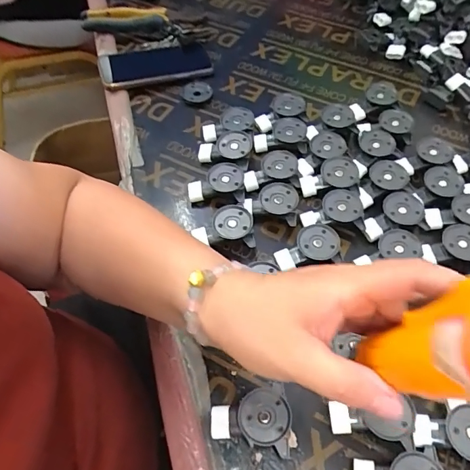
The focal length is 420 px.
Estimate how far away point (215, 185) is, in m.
0.471
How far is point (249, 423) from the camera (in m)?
0.338
